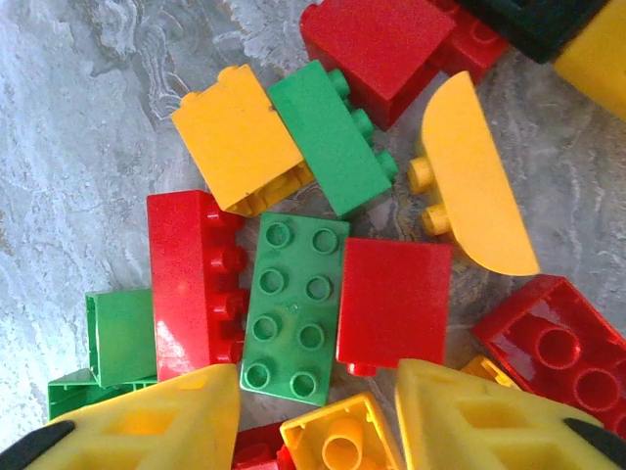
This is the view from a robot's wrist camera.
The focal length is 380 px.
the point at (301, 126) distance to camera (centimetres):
12.1
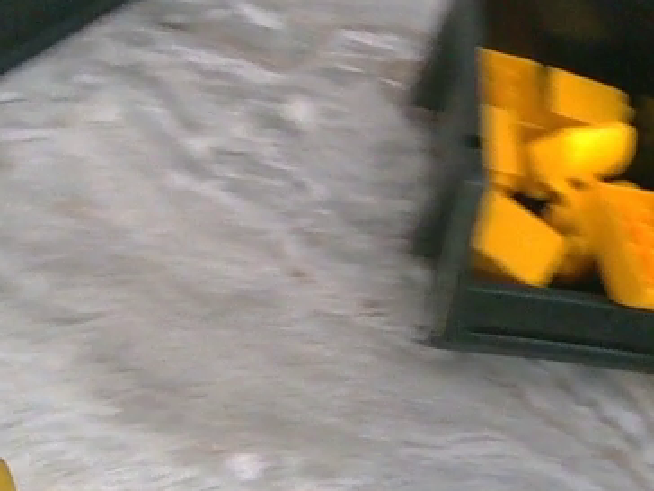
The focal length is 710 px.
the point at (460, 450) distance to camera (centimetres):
27.4
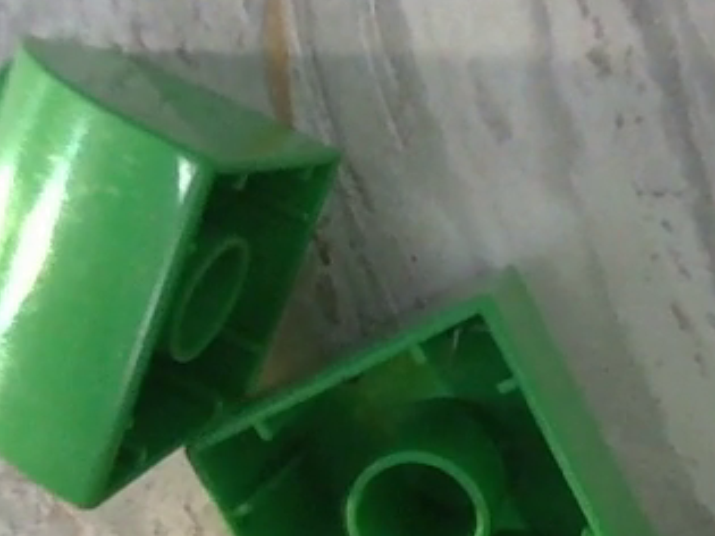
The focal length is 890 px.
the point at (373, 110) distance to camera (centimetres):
9.6
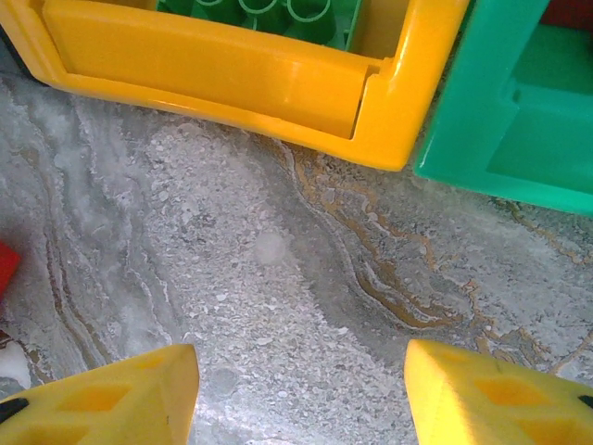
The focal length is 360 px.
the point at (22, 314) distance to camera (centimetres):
15.5
